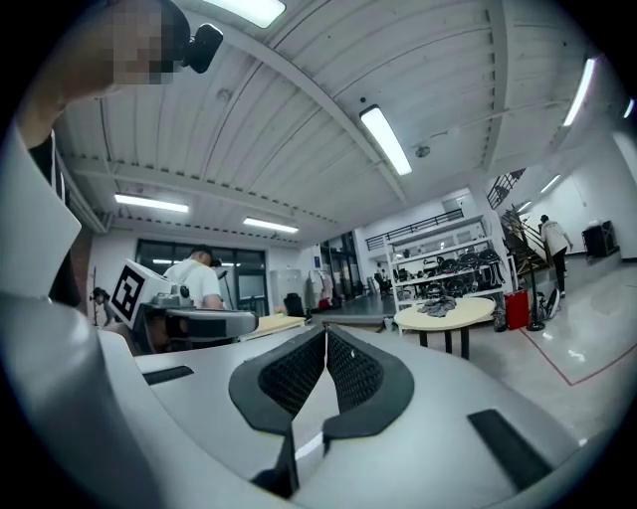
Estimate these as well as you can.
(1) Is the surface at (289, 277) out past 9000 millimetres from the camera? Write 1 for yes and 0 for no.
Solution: 0
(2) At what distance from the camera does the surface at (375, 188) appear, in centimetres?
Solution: about 278.9 centimetres
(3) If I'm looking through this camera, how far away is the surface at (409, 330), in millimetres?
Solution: about 2643 millimetres
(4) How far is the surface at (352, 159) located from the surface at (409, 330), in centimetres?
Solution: about 332.9 centimetres
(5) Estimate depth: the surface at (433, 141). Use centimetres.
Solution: about 159.9 centimetres
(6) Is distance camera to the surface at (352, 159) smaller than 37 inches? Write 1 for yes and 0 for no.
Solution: 0
